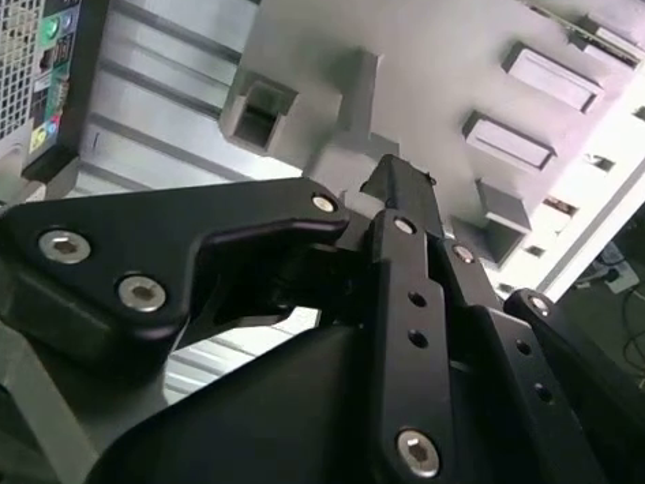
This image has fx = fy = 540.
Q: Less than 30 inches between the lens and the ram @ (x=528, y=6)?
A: Yes
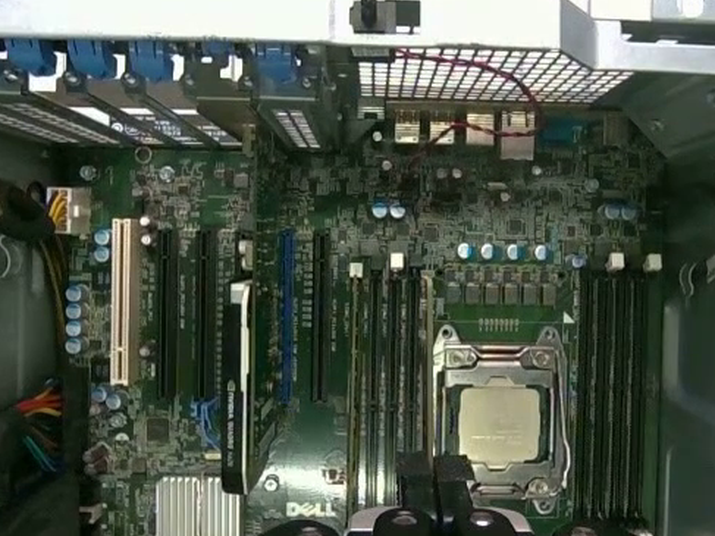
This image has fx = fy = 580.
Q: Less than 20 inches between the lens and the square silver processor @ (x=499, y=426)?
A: Yes
